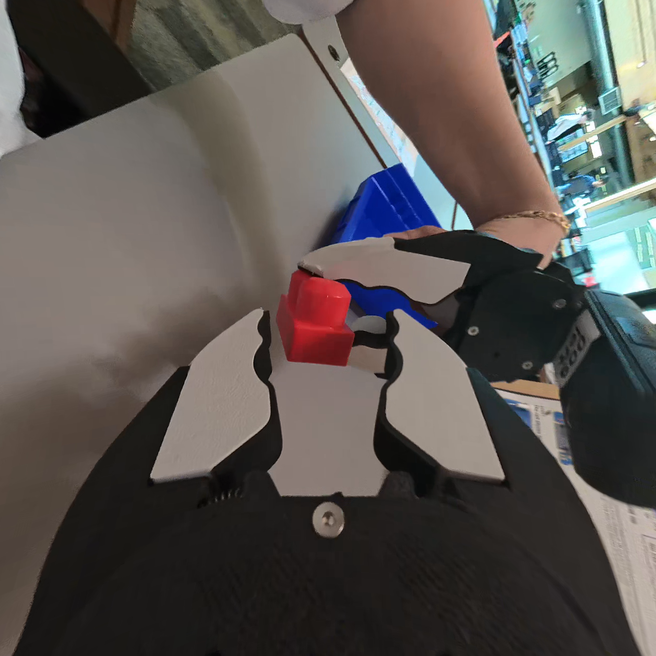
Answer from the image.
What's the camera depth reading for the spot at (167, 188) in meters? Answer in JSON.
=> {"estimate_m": 0.281}
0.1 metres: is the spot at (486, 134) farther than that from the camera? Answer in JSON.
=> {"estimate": true}
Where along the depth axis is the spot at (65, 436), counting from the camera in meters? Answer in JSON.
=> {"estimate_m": 0.196}
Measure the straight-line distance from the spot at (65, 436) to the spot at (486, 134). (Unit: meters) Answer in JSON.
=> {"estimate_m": 0.368}
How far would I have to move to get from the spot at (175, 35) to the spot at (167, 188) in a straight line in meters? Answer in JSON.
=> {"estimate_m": 1.499}
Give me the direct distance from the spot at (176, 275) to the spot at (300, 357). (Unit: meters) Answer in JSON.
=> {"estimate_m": 0.201}
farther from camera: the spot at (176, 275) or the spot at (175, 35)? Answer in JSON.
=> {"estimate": "spot at (175, 35)"}
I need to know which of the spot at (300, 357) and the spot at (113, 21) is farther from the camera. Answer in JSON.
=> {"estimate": "spot at (113, 21)"}
